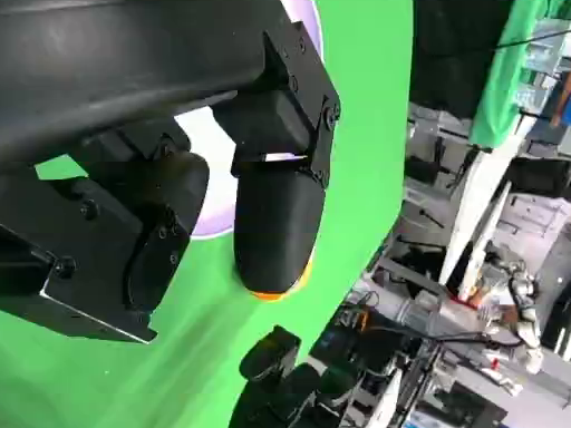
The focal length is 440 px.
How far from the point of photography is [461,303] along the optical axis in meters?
2.456

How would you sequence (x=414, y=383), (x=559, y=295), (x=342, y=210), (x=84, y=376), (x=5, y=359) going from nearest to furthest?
(x=5, y=359)
(x=84, y=376)
(x=342, y=210)
(x=414, y=383)
(x=559, y=295)

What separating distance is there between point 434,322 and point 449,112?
1.714 metres

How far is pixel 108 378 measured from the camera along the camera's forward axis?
326 mm

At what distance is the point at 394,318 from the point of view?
257.0 centimetres

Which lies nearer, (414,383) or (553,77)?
(553,77)

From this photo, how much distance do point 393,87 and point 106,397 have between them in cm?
49.4

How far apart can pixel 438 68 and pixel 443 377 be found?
84.18 inches

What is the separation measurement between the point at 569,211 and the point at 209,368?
3.861 meters

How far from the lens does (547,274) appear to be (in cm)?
373.7

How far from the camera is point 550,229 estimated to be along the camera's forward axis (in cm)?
356.7

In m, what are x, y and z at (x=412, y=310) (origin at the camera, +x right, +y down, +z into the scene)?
(0.715, 0.547, 2.525)

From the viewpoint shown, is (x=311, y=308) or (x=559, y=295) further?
(x=559, y=295)

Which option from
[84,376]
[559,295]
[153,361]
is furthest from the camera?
[559,295]

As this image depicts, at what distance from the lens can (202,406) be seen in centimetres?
46.6

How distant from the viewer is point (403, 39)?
56.1cm

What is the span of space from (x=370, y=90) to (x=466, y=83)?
53.3cm

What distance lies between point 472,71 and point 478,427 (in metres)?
2.371

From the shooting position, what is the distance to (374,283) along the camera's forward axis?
267.9 centimetres

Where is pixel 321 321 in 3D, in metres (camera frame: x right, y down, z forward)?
(0.056, 0.168, 0.695)

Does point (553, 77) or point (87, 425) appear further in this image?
point (553, 77)

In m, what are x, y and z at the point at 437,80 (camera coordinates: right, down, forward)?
(0.345, -0.304, 0.994)

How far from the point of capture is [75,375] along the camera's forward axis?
29.6 centimetres
